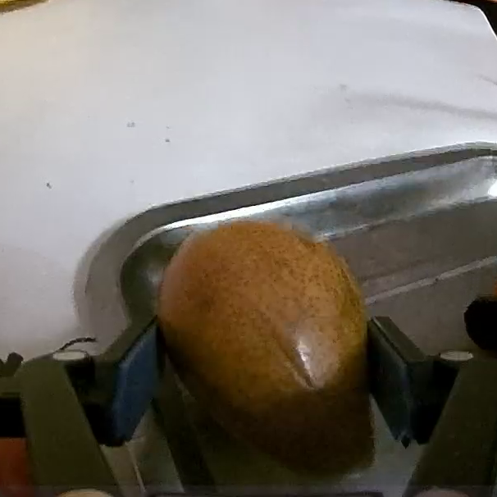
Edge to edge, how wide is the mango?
4.5 centimetres.

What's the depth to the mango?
12.4 centimetres.

